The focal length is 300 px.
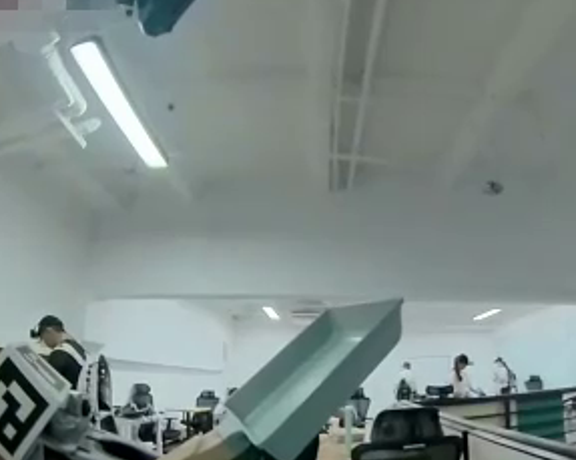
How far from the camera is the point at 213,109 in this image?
2838mm

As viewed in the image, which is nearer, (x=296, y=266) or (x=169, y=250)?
(x=296, y=266)

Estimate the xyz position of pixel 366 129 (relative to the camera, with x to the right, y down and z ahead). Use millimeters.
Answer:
(707, -999, 2951)

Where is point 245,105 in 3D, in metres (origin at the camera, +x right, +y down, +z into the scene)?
(-0.393, -1.071, 2.779)

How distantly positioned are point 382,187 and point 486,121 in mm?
1335

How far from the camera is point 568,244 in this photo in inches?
105.74

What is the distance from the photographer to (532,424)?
7.246ft

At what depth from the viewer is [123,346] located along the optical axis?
445.1 centimetres

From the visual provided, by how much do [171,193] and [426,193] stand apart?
9.877ft

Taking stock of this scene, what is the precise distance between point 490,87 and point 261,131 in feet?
6.795

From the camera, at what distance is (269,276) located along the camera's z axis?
324.1 cm

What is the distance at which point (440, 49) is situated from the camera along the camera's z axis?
208.3cm

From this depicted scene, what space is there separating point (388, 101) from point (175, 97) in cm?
179.6

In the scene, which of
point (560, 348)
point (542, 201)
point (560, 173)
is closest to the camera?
point (560, 173)

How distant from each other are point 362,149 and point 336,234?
92.7 centimetres

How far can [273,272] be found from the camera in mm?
3248

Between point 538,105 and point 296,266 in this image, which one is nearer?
point 538,105

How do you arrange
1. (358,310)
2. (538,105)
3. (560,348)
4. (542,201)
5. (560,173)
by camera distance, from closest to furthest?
(358,310) < (538,105) < (560,173) < (542,201) < (560,348)

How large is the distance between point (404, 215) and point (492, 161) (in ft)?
3.846

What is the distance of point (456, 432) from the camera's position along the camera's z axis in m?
1.054

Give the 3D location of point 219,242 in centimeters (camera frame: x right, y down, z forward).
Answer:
(-74.8, 12.0, 352.5)

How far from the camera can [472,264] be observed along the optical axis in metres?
2.856
